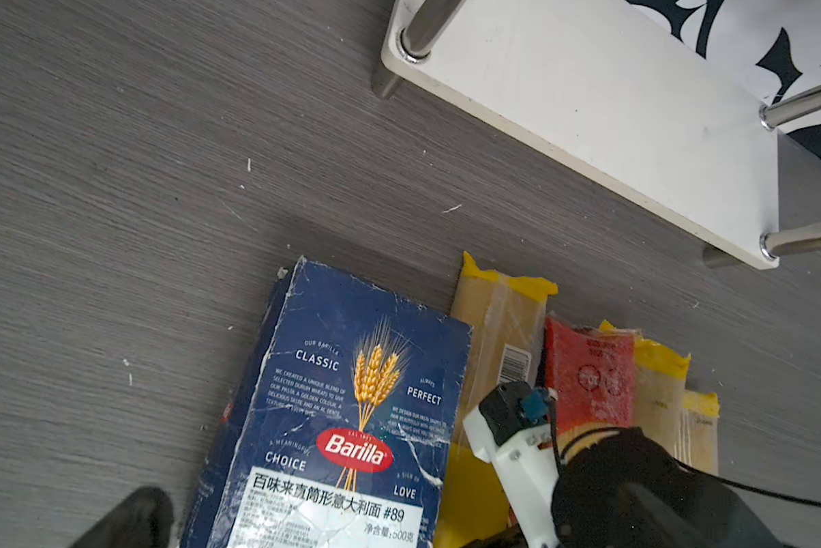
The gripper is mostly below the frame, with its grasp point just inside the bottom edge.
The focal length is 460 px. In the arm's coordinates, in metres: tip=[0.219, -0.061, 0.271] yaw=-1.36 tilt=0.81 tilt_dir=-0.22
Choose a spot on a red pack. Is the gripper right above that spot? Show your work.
Red pack: at (588, 358)
Where the gripper would land: (252, 430)
Gap right in the image ≈ 0.280 m
Gap up in the image ≈ 0.042 m
Image right, in the arm's axes = (cos(yaw), sin(yaw)) = (cos(-1.36), sin(-1.36)) = (0.209, -0.978)
Image up, in the arm's axes = (-sin(yaw), cos(yaw)) = (0.978, 0.209)
Move = gap right · image right + gap up · image up = 0.280 · (0.209, -0.978) + 0.042 · (0.978, 0.209) = (0.100, -0.265) m
Target = tip + move = (0.219, -0.061) + (0.100, -0.265) = (0.319, -0.326) m
Length of the move = √(0.100² + (-0.265)²) = 0.283 m
Lined up (within 0.02 m)? 0.283 ≥ 0.02, so no
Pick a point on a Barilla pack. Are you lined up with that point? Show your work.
Barilla pack: at (310, 523)
Where the gripper would land: (252, 430)
Gap right in the image ≈ 0.036 m
Gap up in the image ≈ -0.048 m
Image right, in the arm's axes = (cos(yaw), sin(yaw)) = (cos(-1.36), sin(-1.36)) = (0.209, -0.978)
Image up, in the arm's axes = (-sin(yaw), cos(yaw)) = (0.978, 0.209)
Move = gap right · image right + gap up · image up = 0.036 · (0.209, -0.978) + (-0.048) · (0.978, 0.209) = (-0.039, -0.045) m
Target = tip + move = (0.219, -0.061) + (-0.039, -0.045) = (0.180, -0.106) m
Length of the move = √((-0.039)² + (-0.045)²) = 0.060 m
Lined up (within 0.02 m)? 0.060 ≥ 0.02, so no
